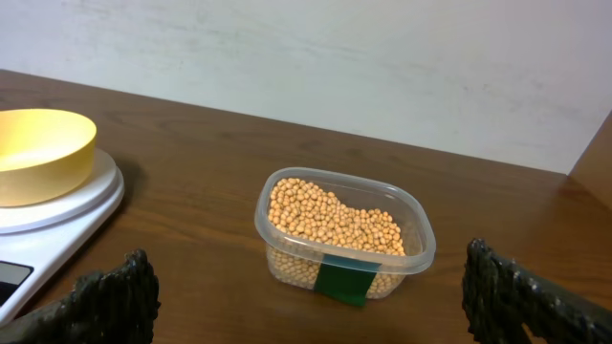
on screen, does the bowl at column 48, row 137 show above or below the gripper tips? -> The bowl at column 48, row 137 appears above the gripper tips in the photo.
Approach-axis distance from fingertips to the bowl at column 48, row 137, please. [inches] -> 9.1 inches or so.
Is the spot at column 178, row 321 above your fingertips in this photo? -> No.
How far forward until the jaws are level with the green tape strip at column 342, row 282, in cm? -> 13.0 centimetres in the pointing direction.
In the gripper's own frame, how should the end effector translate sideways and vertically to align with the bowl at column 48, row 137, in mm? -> To center the bowl at column 48, row 137 on the tool axis, the gripper moves 267 millimetres to the left and 30 millimetres down.
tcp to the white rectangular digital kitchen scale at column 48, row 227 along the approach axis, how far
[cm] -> Estimated 15.0 centimetres.
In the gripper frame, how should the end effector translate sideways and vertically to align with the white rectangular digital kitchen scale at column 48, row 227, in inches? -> Go 8.8 inches to the left and 3.4 inches down.
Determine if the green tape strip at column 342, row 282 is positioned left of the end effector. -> no
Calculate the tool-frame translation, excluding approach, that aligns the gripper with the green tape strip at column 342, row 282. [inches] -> Aligning the claw with the green tape strip at column 342, row 282 in gripper coordinates takes 1.3 inches to the right and 5.0 inches down.
